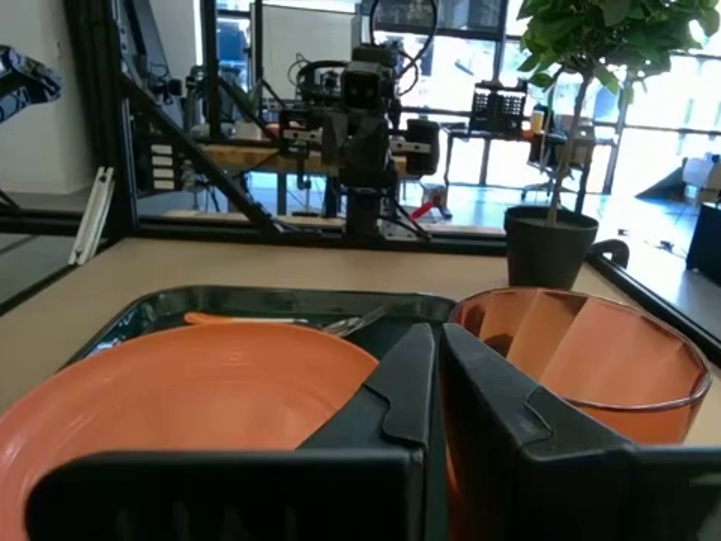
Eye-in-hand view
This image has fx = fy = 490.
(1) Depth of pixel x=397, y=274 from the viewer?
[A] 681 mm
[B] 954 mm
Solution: A
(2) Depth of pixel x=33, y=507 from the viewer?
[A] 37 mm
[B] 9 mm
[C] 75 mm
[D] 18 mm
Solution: A
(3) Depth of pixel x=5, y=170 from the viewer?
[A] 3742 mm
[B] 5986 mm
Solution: A
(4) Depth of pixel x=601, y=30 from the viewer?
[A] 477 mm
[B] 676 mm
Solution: A
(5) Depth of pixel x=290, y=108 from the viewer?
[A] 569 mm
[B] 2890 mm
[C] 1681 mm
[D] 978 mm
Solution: A
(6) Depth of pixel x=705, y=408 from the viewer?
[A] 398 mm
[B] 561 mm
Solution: A
